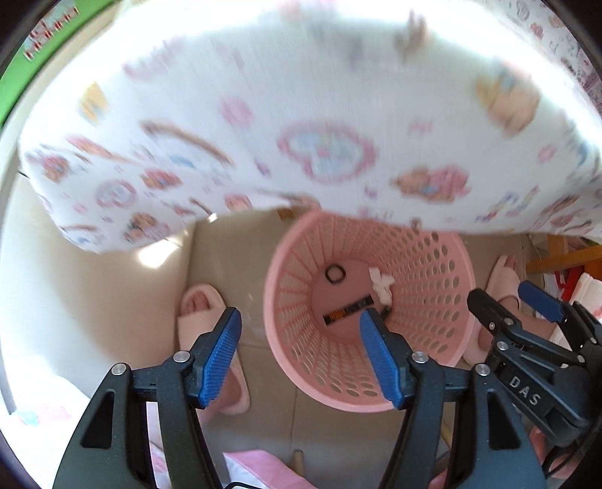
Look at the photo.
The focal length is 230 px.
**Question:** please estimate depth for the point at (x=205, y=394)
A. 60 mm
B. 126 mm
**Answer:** A

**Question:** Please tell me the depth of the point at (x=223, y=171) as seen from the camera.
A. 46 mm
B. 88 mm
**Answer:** B

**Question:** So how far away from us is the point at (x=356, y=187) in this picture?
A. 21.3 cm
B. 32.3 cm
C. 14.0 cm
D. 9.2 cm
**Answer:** D

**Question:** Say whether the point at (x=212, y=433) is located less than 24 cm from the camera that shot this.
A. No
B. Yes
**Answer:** A

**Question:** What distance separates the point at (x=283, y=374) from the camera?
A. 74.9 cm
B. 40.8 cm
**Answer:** B

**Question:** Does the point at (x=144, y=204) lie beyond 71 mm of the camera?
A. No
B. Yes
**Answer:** B

